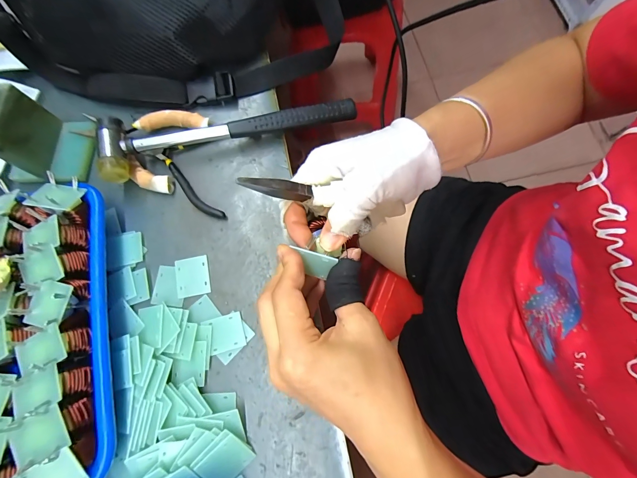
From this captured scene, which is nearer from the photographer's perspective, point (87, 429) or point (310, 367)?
point (310, 367)

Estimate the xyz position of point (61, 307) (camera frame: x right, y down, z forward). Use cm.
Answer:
(-19.6, 5.2, 22.8)

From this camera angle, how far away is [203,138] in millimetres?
291

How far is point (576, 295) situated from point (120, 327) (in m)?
0.37

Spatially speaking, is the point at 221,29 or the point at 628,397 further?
the point at 221,29

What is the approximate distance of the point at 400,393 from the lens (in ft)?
0.55

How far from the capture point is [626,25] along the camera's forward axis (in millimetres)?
207

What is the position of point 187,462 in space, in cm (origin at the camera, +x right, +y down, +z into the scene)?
(-9.5, 16.2, 21.7)

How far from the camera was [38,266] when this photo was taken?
23.6cm

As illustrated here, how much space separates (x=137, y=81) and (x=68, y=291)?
0.720ft

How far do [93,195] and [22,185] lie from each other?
11.8 centimetres

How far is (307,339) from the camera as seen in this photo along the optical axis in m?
0.16

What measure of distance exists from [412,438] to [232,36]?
384mm

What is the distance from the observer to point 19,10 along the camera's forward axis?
30.5 centimetres

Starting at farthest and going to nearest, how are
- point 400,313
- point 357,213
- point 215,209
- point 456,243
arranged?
point 400,313 → point 456,243 → point 215,209 → point 357,213

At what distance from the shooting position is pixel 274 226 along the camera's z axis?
11.08 inches

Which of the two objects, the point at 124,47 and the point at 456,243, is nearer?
the point at 124,47

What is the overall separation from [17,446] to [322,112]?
345 millimetres

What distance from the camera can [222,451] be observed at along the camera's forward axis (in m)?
0.22

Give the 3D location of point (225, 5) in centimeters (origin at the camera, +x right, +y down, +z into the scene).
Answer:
(-9.3, -23.5, 30.0)

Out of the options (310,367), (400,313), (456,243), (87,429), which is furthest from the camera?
(400,313)

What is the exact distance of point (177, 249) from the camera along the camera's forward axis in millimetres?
279

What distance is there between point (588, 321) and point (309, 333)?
200 millimetres
